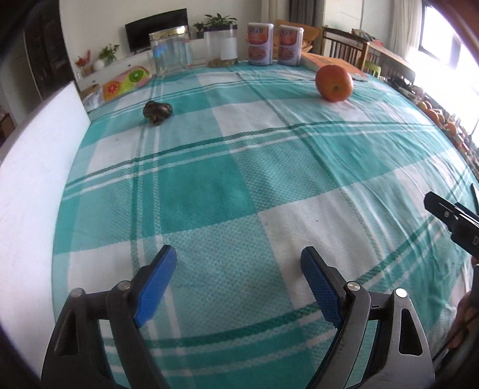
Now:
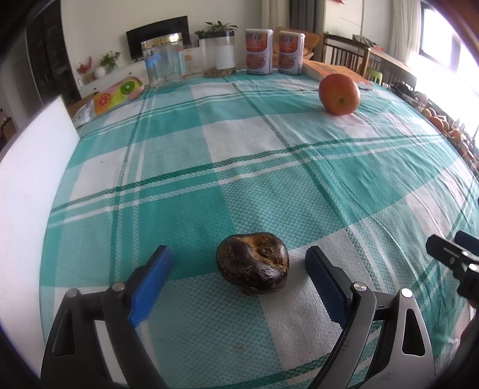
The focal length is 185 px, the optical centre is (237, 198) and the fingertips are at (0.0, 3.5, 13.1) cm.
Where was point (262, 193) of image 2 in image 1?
[267, 159]
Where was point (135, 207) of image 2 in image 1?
[155, 173]
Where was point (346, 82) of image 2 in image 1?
[341, 72]
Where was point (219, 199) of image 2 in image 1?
[231, 163]
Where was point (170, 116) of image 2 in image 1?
[180, 100]
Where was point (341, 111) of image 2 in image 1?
[336, 98]
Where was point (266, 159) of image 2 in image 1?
[270, 134]
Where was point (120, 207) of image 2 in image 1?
[139, 174]
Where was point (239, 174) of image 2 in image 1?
[247, 145]
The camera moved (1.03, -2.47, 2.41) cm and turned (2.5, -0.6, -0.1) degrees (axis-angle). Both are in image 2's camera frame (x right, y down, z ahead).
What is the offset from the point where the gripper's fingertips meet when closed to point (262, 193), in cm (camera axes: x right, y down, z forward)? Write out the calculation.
Same point in image 1: (267, 159)
Lens distortion: small
With the camera's turn undone = (267, 159) rotated by (-2.5, 0.6, 0.1) degrees = (269, 167)
Parallax in y = 167 − 193 = -26 px
Pixels from centre = 167 − 198 = -31 px
Depth = (focal length × move down − pixels from centre × move ahead) ÷ parallax = (185 × (-2.47) − (-31) × 2.41) ÷ (-26) = (-456.95 − (-74.71)) ÷ (-26) = -382.24 ÷ (-26) = 14.7 cm
Right of the camera = (x − centre x) × depth ÷ focal length = (262 − 237) × 14.7 ÷ 185 = 2.0 cm
Down from the camera = (y − centre y) × depth ÷ focal length = (193 − 198) × 14.7 ÷ 185 = -0.4 cm
Offset = (right, down, depth) − fingertips = (2.0, -0.4, 14.7) − (0.0, 3.5, 13.1) = (2.0, -3.9, 1.6) cm
Would closing now pinch that exact spot? no
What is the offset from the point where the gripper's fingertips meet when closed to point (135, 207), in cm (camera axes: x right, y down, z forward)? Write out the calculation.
Same point in image 1: (155, 173)
Lens distortion: too large to triangulate
Depth by eye ≈ 14.1 cm
Right of the camera ≈ -8.6 cm
Down from the camera ≈ 0.8 cm
Offset = (right, down, depth) − fingertips = (-8.6, 0.8, 14.1) − (0.0, 3.5, 13.1) = (-8.6, -2.7, 1.0) cm
Would closing now pinch that exact spot? no
